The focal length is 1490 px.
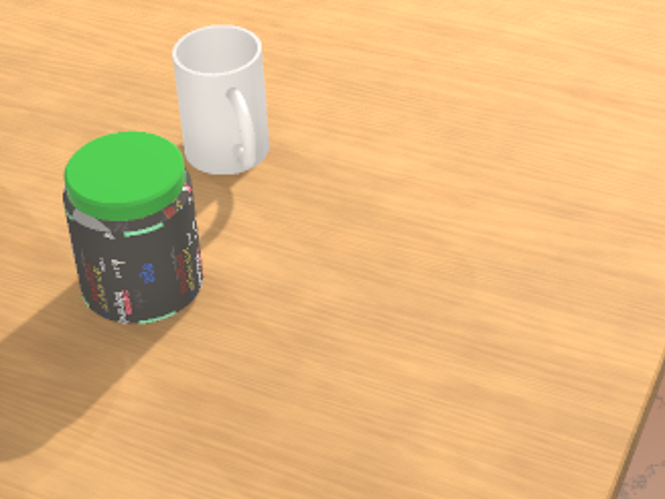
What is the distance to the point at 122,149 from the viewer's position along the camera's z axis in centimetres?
97.8

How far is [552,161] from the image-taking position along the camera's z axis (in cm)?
112.4

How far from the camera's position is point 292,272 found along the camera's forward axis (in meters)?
1.042

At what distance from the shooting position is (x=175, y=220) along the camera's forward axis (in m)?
0.961

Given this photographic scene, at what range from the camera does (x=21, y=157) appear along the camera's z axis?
115.2 centimetres

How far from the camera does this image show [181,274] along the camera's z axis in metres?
0.992

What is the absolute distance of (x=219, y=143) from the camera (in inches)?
43.53
